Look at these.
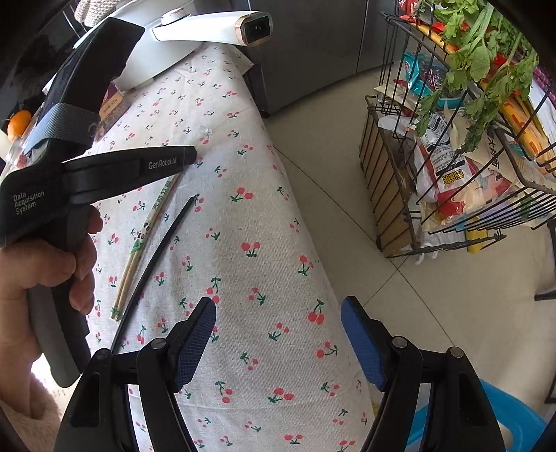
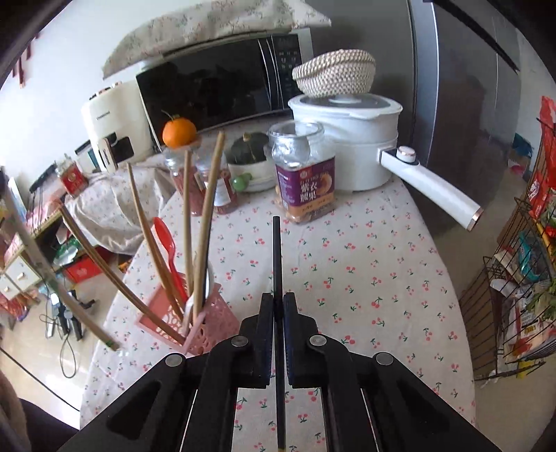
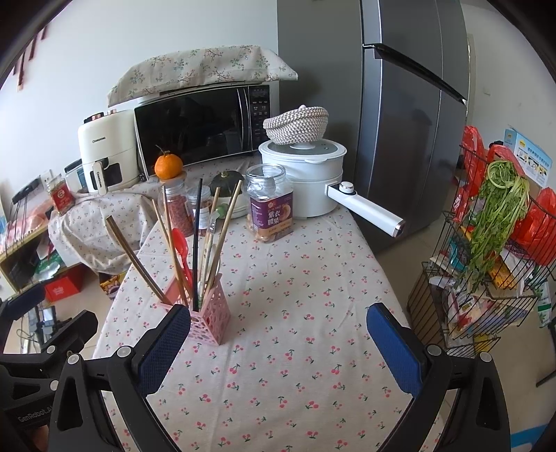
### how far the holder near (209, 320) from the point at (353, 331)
9 inches

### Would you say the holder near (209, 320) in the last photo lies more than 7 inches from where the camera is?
yep

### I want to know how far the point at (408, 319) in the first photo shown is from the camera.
16 inches

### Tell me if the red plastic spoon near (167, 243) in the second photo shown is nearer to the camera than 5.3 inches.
nope

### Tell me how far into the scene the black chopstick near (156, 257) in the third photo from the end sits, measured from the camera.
6 inches

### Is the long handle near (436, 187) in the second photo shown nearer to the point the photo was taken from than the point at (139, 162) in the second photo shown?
yep

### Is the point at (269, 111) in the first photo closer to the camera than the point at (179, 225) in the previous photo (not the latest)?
nope

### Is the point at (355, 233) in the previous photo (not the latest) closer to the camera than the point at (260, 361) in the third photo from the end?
nope

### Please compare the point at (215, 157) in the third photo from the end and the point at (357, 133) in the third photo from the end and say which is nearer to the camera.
the point at (215, 157) in the third photo from the end

